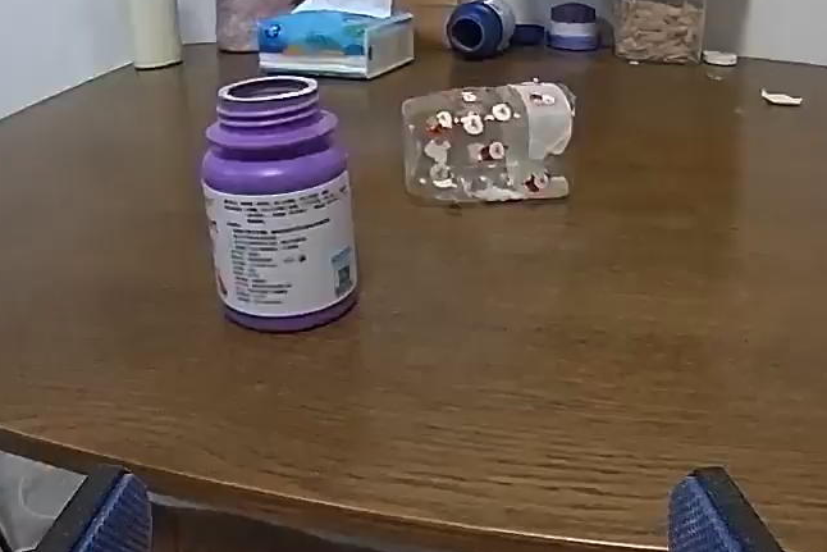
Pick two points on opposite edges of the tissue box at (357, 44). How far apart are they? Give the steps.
Actual size ≈ 16.4 cm
Opposite edges: (257, 39), (414, 47)
Size in pixels = √((414 - 257)² + (47 - 39)²) = 157 px
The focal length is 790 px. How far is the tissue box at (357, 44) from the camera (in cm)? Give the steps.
Distance from the camera = focal length × actual size / size in pixels = 790 × 16.4 / 157 = 82.5 cm
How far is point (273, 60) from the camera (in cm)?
78.8
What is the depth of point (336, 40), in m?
0.748
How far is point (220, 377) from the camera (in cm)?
30.4
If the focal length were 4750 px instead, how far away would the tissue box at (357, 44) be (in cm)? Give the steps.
Distance from the camera = focal length × actual size / size in pixels = 4750 × 16.4 / 157 = 496.2 cm
